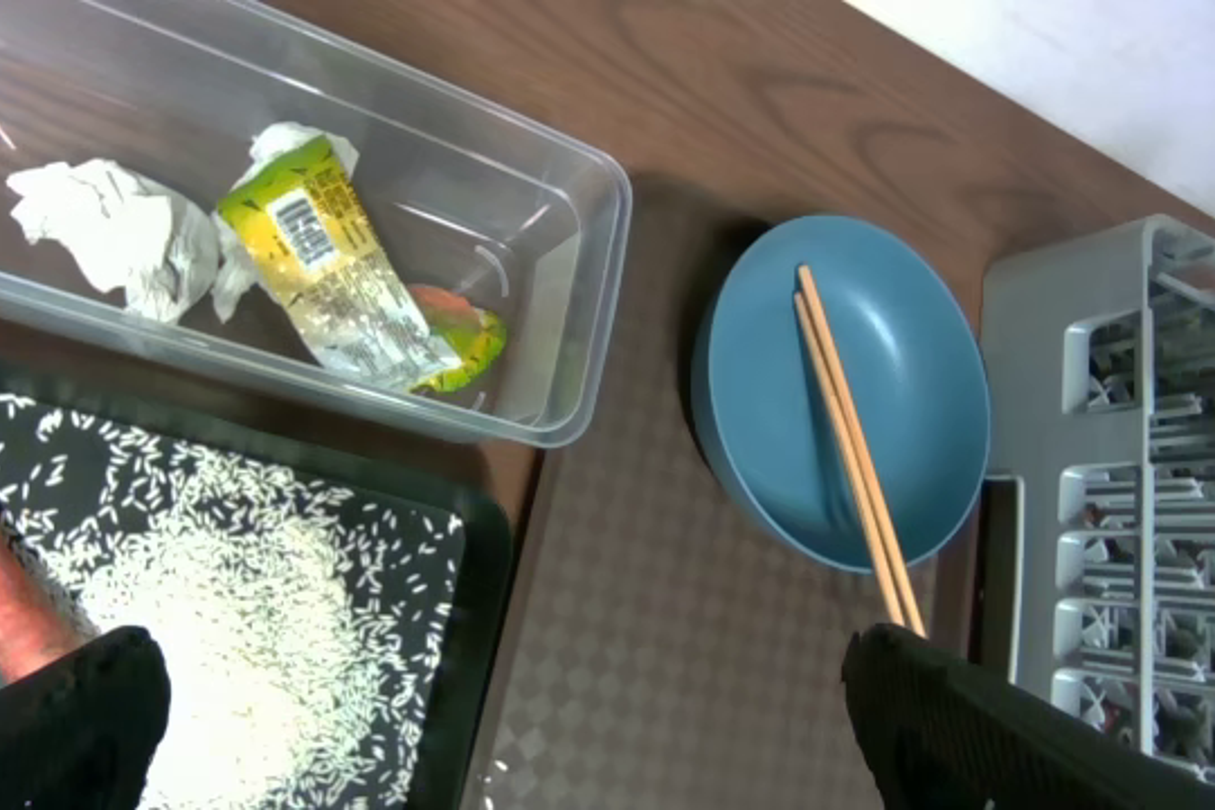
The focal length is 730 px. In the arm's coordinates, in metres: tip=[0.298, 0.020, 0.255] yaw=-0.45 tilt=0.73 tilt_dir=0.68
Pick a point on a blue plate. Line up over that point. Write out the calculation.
Blue plate: at (894, 313)
Where the gripper would land: (296, 579)
Error right in the image: about 0.351 m
Error up in the image: about 0.161 m
Image right, in the arm's axes = (cos(yaw), sin(yaw)) = (cos(-0.45), sin(-0.45)) = (0.900, -0.435)
Image up, in the arm's axes = (-sin(yaw), cos(yaw)) = (0.435, 0.900)
Move = error right * image right + error up * image up = 0.351 * (0.900, -0.435) + 0.161 * (0.435, 0.900) = (0.386, -0.008) m
Goal = tip + move = (0.298, 0.020) + (0.386, -0.008) = (0.684, 0.012) m
Distance to move = sqrt(0.386^2 + (-0.008)^2) = 0.386 m
Lined up before moving (within 0.02 m)? 0.386 >= 0.02, so no
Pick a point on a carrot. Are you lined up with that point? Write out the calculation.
Carrot: at (25, 633)
Where the gripper would land: (296, 579)
Error right in the image: about -0.102 m
Error up in the image: about -0.019 m
Image right, in the arm's axes = (cos(yaw), sin(yaw)) = (cos(-0.45), sin(-0.45)) = (0.900, -0.435)
Image up, in the arm's axes = (-sin(yaw), cos(yaw)) = (0.435, 0.900)
Move = error right * image right + error up * image up = -0.102 * (0.900, -0.435) + (-0.019) * (0.435, 0.900) = (-0.100, 0.027) m
Goal = tip + move = (0.298, 0.020) + (-0.100, 0.027) = (0.198, 0.047) m
Distance to move = sqrt((-0.100)^2 + 0.027^2) = 0.104 m
Lined up (within 0.02 m)? 0.104 >= 0.02, so no
